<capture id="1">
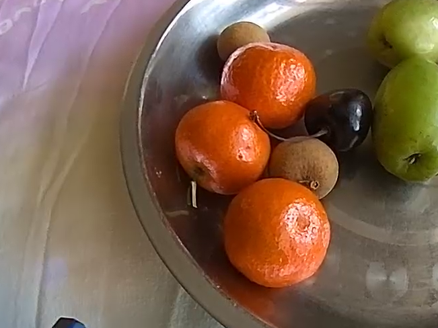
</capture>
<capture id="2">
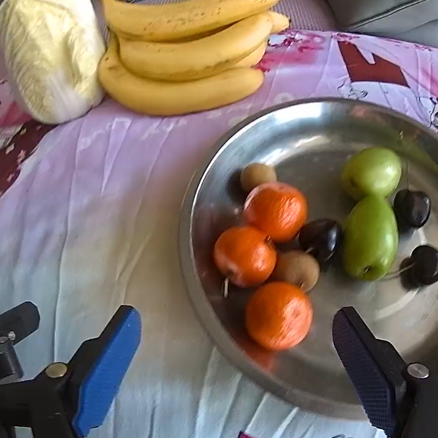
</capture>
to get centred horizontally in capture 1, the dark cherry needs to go left.
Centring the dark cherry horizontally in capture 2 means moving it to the left.
